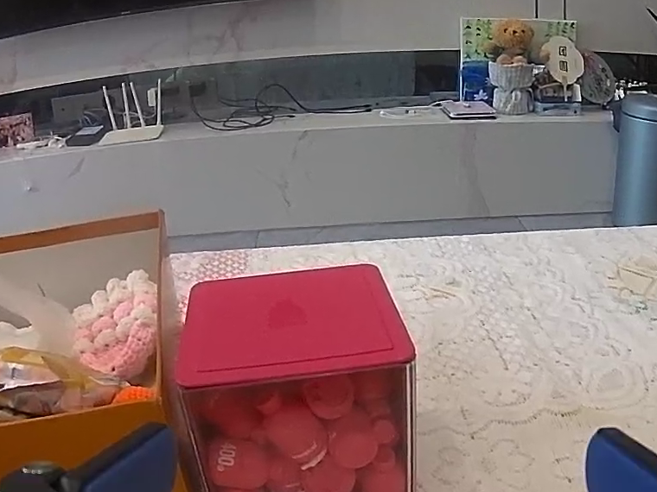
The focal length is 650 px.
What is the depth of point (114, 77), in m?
1.886
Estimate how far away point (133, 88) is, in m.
1.872
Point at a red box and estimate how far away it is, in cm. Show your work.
Position in the image: (295, 368)
Opposite edges: (187, 419), (414, 393)
Size in pixels = √((414 − 187)² + (419 − 393)²) = 228 px
Real size ≈ 11.2 cm
Depth = focal length × real size ÷ size in pixels = 650 × 11.2 ÷ 228 = 31.9 cm
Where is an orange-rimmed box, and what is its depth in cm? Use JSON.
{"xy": [69, 262], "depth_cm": 50.6}
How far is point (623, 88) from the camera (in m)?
1.924
